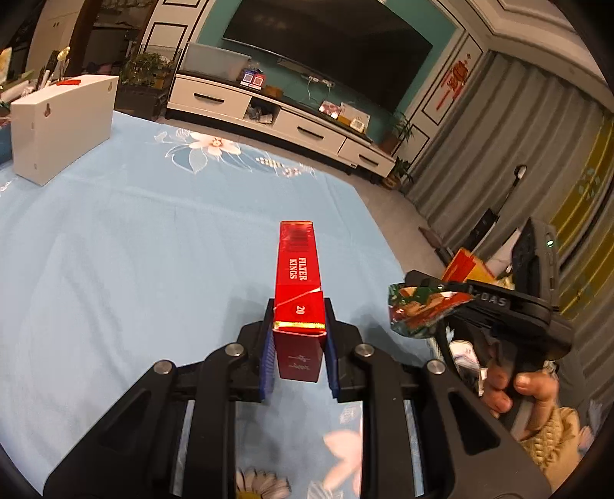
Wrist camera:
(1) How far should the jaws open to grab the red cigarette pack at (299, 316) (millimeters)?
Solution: about 22 mm
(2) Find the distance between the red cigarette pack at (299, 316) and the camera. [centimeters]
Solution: about 9.8 cm
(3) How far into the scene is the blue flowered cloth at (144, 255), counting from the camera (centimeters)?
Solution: about 19.2 cm
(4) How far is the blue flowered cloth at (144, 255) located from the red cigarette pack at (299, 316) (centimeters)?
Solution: about 17.6 cm
